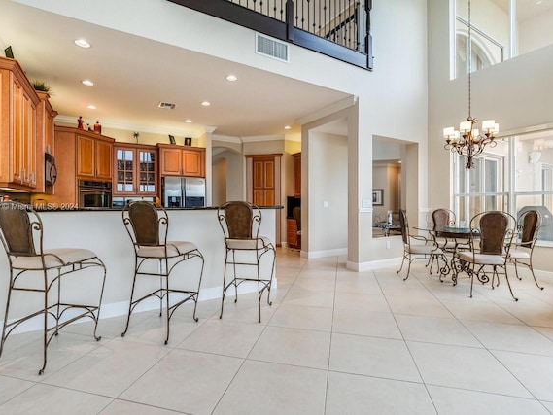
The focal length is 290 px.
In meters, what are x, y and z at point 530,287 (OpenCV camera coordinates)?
(3.36, 1.06, 3.91)

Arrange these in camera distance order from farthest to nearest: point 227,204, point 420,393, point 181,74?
point 181,74 > point 227,204 > point 420,393

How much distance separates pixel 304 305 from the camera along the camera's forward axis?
3130mm

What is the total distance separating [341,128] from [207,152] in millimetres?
2997

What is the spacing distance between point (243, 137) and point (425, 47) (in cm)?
442

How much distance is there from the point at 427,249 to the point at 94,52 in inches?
198

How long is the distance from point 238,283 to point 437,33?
6132 mm

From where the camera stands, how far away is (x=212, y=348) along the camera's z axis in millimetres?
2167

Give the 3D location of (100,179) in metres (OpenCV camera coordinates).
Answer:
(-3.38, -0.54, 5.43)

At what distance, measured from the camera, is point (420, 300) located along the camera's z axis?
3.35m

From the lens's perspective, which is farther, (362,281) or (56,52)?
(362,281)

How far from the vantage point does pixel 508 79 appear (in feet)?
16.0

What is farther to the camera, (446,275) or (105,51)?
(446,275)

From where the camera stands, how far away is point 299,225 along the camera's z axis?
6.94 metres

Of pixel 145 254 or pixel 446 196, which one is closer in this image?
pixel 145 254

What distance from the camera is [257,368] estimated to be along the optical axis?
190 centimetres

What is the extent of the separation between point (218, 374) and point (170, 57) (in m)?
3.21

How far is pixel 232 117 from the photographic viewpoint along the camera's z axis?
567 centimetres

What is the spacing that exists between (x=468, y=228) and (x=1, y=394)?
503cm

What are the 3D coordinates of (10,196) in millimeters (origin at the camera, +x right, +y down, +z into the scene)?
(-3710, -149, 3906)

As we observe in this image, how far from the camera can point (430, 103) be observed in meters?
5.84

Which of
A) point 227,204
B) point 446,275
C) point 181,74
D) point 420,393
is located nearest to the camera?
point 420,393

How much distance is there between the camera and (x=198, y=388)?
1695 mm
